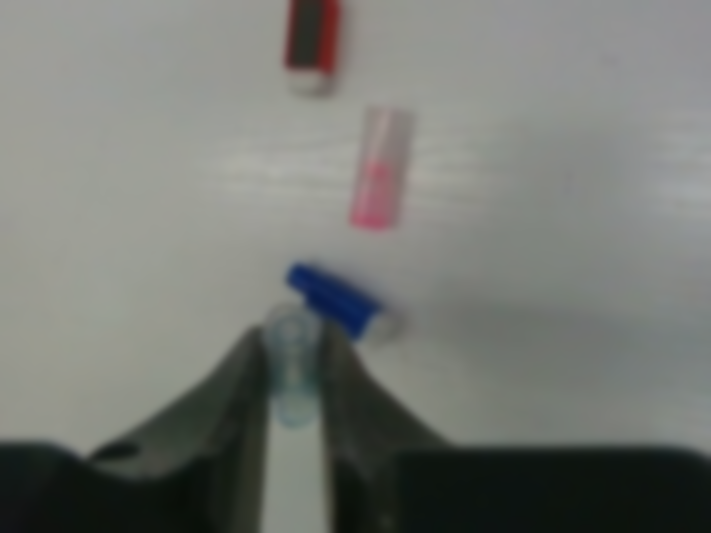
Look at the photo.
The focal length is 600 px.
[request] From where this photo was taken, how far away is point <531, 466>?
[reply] 3.4 cm
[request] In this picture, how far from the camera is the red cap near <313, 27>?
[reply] 18.8 cm
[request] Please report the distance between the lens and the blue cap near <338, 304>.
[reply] 19.4 cm
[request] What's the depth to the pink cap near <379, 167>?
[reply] 19.2 cm
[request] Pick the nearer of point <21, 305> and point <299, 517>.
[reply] Point <299, 517>
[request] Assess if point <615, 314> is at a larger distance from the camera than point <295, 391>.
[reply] Yes
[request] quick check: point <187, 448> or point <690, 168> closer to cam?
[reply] Point <187, 448>
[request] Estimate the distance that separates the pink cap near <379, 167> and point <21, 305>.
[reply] 18.7 cm
